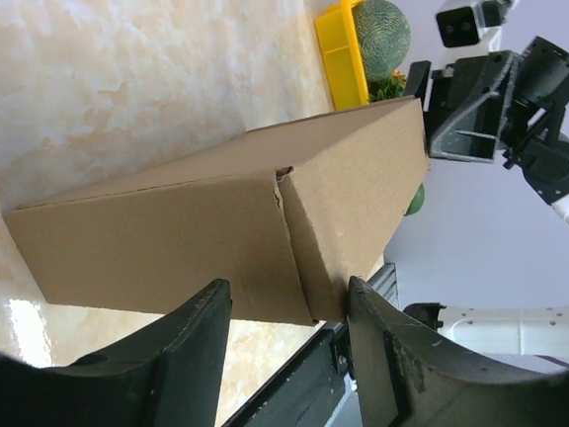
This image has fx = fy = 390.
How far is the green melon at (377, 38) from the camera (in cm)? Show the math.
Actual size ≈ 8.3 cm
Edge pixels: (358, 43), (410, 32)
Size in pixels = √((410 − 358)² + (43 − 32)²) = 53 px
Depth = focal length × actual size / size in pixels = 390 × 8.3 / 53 = 61.1 cm
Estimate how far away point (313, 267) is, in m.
0.142
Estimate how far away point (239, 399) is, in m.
0.398
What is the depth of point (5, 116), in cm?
21.8
